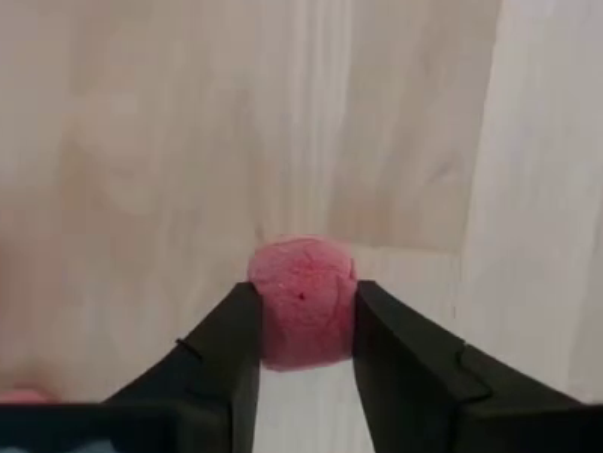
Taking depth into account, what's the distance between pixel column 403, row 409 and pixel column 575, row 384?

14.1 centimetres

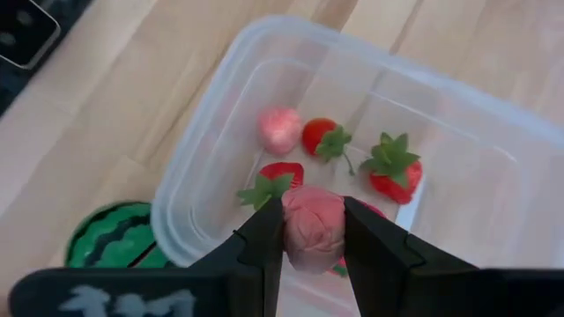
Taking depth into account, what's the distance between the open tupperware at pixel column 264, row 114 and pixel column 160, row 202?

9.3 centimetres

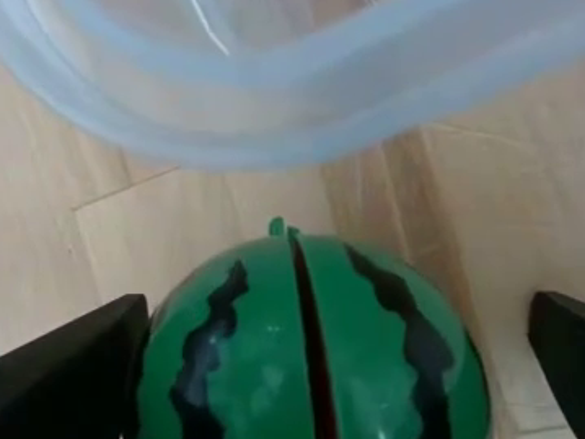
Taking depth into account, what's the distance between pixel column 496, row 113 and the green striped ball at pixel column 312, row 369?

6.5 centimetres

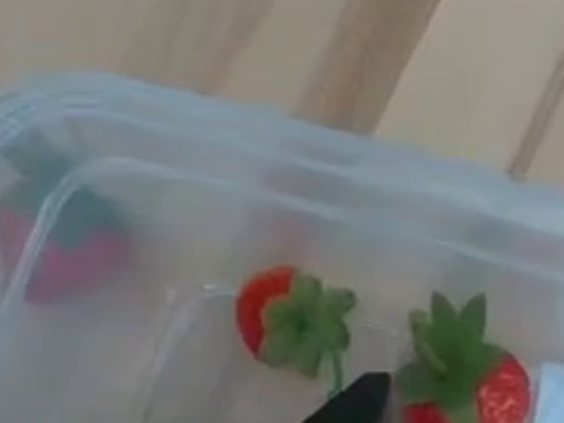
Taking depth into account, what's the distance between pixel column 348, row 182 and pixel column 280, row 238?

8.5 centimetres

